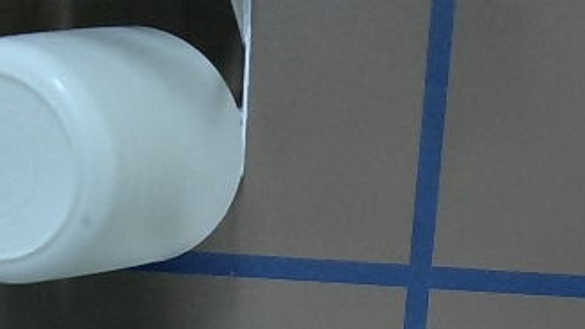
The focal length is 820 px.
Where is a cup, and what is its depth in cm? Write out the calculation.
Pixel: (77, 152)
Endpoints: (56, 33), (82, 273)
Apparent size = sqrt((82 - 56)^2 + (273 - 33)^2) = 241 px
Actual size ≈ 5.9 cm
Depth = focal length * actual size / apparent size = 820 * 5.9 / 241 = 20.1 cm
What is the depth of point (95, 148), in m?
0.189
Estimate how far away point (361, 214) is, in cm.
35.5
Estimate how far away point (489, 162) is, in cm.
35.4
